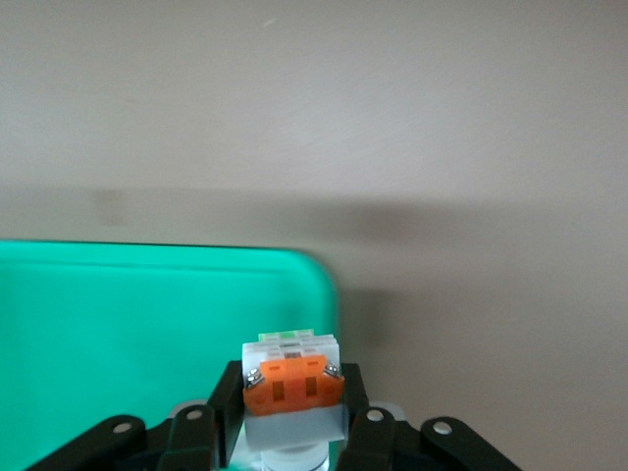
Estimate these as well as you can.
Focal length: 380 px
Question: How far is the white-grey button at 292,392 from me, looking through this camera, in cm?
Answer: 14.3 centimetres or so.

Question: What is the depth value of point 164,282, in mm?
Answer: Close to 314 millimetres.

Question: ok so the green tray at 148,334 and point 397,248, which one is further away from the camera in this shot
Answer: I'd go with the green tray at 148,334.

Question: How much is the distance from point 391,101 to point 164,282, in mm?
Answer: That's roughly 226 millimetres.

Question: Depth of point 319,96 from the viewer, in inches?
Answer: 10.5 inches, roughly.

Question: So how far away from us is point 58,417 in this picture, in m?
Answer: The depth is 0.361 metres.

